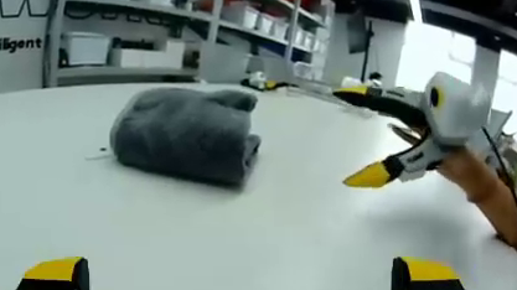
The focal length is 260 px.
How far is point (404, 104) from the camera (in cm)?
29.4
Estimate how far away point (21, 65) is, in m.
1.645
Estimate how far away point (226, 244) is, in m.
0.207
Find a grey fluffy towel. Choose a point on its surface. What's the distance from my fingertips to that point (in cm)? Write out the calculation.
Where the fingertips would meet: at (233, 249), depth ≈ 12.4 cm
Grey fluffy towel: at (176, 131), depth ≈ 28.4 cm
Ahead = object depth - fingertip depth = 28.4 - 12.4 = 16.0 cm
Right of the fingertips ≈ -6.6 cm
Down from the fingertips ≈ -6.7 cm
Distance = √(ahead² + right² + down²) = √(16.0² + (-6.6)² + (-6.7)²) = 18.6 cm
